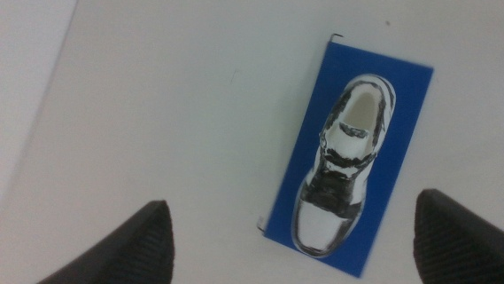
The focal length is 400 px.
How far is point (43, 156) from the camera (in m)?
0.468
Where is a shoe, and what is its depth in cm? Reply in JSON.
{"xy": [345, 169], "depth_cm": 31.5}
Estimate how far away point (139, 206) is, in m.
0.428
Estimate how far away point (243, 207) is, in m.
0.394
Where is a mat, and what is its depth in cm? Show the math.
Pixel: (409, 116)
Endpoints: (309, 256), (382, 56)
Span in pixels = sqrt((382 - 309)^2 + (256 - 56)^2) = 213 px
True span ≈ 19.3 cm
Distance = focal length * true span / span in pixels = 400 * 19.3 / 213 = 36.2 cm
